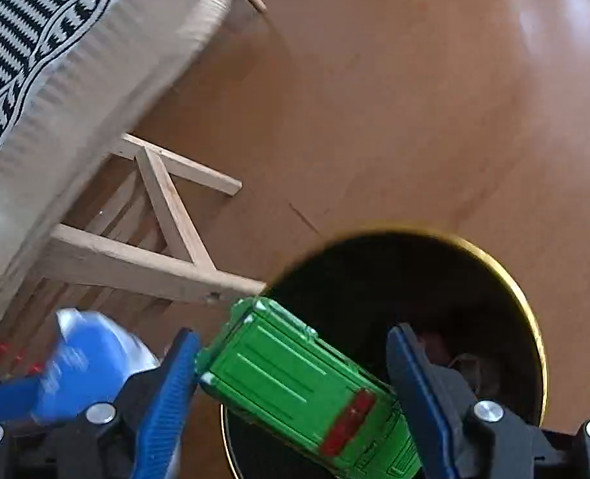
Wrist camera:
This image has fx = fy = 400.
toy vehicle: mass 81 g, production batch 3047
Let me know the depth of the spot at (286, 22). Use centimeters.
110.7 centimeters.
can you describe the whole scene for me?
two gripper fingers with blue pads hold a green toy vehicle with a red patch above a dark, gold-rimmed round container. to the left there are light wooden supports, a blurry blue and white object, and a pale cloth with a black and white pattern in the corner. the floor is a reddish brown.
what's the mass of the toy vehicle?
the toy vehicle's mass is 81 g.
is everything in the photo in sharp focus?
no, some parts are blurry, like the blue and white object at the lower left.
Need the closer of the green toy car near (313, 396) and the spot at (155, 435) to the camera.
Pretty sure it's the spot at (155, 435).
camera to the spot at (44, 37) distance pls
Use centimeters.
Looks like 120.1 centimeters.
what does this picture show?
a gripper is holding a green toy vehicle over a dark round bin with a gold rim, next to some wooden legs on a brown floor.
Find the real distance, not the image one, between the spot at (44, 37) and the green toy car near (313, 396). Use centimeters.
Roughly 171.9 centimeters in a straight line.
